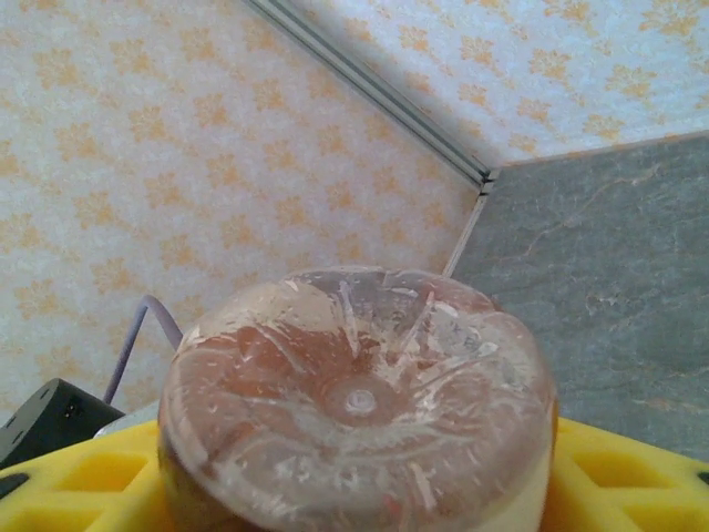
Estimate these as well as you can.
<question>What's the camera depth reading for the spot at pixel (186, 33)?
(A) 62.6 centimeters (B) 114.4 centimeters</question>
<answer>A</answer>
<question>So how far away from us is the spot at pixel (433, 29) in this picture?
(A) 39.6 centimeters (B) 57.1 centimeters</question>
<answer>B</answer>
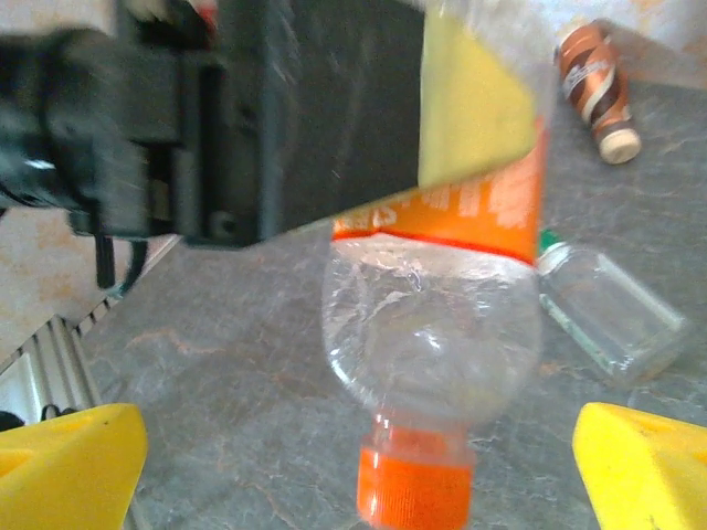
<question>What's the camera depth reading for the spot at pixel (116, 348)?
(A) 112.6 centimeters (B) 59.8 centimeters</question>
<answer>B</answer>
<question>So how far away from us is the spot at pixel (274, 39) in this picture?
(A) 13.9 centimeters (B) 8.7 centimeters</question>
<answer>B</answer>
